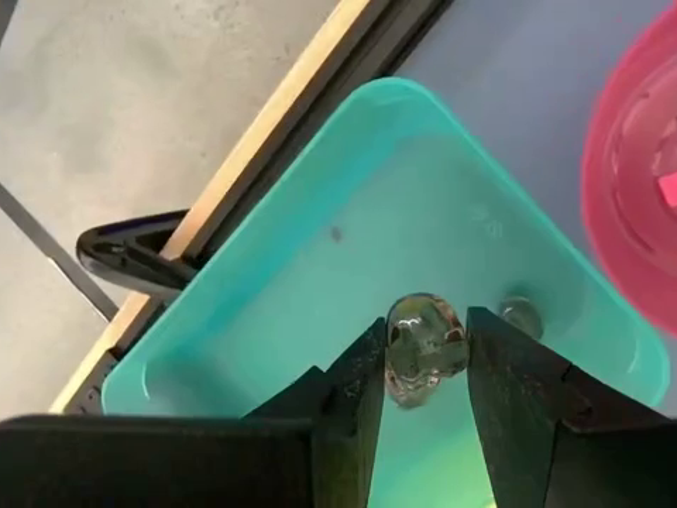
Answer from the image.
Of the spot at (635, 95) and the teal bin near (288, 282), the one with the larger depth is the teal bin near (288, 282).
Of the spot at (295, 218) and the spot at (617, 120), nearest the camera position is the spot at (617, 120).
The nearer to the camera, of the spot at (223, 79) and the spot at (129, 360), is the spot at (129, 360).
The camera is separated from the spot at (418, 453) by 8.9 inches.
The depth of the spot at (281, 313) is 9.3 inches.
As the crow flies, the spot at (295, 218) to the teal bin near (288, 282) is 1.6 inches.
